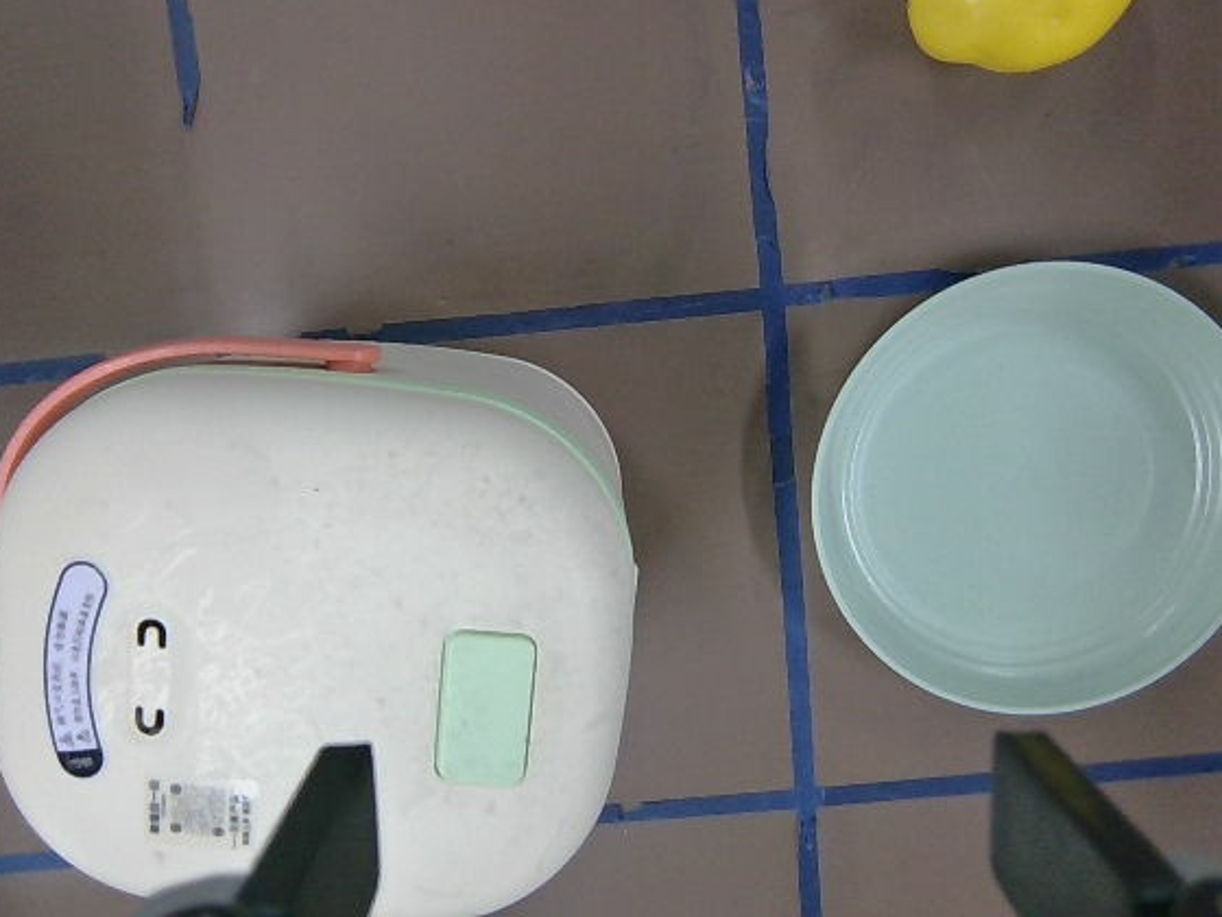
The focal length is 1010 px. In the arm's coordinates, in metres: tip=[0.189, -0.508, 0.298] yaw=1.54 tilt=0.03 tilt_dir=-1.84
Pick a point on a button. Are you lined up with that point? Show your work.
Button: at (485, 706)
Spot straight below the gripper: (650, 463)
Error right in the picture ≈ -0.050 m
Error up in the picture ≈ -0.041 m
Picture right, in the arm's axes = (cos(yaw), sin(yaw)) = (cos(1.54), sin(1.54)) = (0.031, 1.000)
Picture up, in the arm's axes = (-sin(yaw), cos(yaw)) = (-1.000, 0.031)
Move = error right × picture right + error up × picture up = -0.050 × (0.031, 1.000) + (-0.041) × (-1.000, 0.031) = (0.039, -0.051) m
Goal = tip + move = (0.189, -0.508) + (0.039, -0.051) = (0.228, -0.559) m
Distance to move = √(0.039² + (-0.051)²) = 0.064 m
Lined up (within 0.02 m)? 0.064 ≥ 0.02, so no
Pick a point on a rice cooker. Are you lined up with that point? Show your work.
Rice cooker: at (313, 590)
Spot straight below the gripper: (650, 463)
Error right in the picture ≈ -0.097 m
Error up in the picture ≈ -0.006 m
Picture right, in the arm's axes = (cos(yaw), sin(yaw)) = (cos(1.54), sin(1.54)) = (0.031, 1.000)
Picture up, in the arm's axes = (-sin(yaw), cos(yaw)) = (-1.000, 0.031)
Move = error right × picture right + error up × picture up = -0.097 × (0.031, 1.000) + (-0.006) × (-1.000, 0.031) = (0.003, -0.097) m
Goal = tip + move = (0.189, -0.508) + (0.003, -0.097) = (0.192, -0.605) m
Distance to move = √(0.003² + (-0.097)²) = 0.097 m
Lined up (within 0.02 m)? 0.097 ≥ 0.02, so no
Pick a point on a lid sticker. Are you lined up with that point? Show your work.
Lid sticker: at (204, 815)
Spot straight below the gripper: (650, 463)
Error right in the picture ≈ -0.132 m
Error up in the picture ≈ -0.072 m
Picture right, in the arm's axes = (cos(yaw), sin(yaw)) = (cos(1.54), sin(1.54)) = (0.031, 1.000)
Picture up, in the arm's axes = (-sin(yaw), cos(yaw)) = (-1.000, 0.031)
Move = error right × picture right + error up × picture up = -0.132 × (0.031, 1.000) + (-0.072) × (-1.000, 0.031) = (0.068, -0.134) m
Goal = tip + move = (0.189, -0.508) + (0.068, -0.134) = (0.257, -0.642) m
Distance to move = √(0.068² + (-0.134)²) = 0.150 m
Lined up (within 0.02 m)? 0.150 ≥ 0.02, so no
